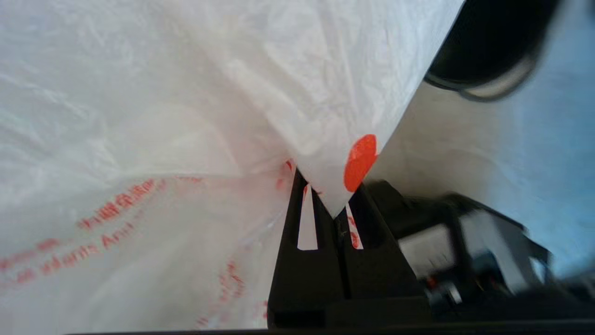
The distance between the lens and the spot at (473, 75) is 0.443 meters.
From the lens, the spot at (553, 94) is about 0.780 meters away.
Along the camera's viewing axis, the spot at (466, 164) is 0.809 meters out.
